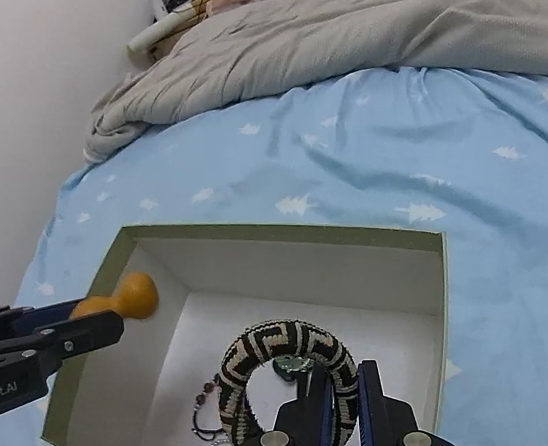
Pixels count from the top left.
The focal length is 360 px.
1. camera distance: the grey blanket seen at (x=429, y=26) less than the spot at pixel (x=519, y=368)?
no
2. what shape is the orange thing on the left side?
It's rounded, like two bulbs joined together.
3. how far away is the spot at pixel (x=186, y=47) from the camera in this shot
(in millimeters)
794
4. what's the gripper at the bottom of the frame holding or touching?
a black and cream patterned ring
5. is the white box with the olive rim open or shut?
It's open at the top.
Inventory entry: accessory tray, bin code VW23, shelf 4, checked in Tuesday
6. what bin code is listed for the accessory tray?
VW23
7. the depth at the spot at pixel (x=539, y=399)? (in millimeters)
170
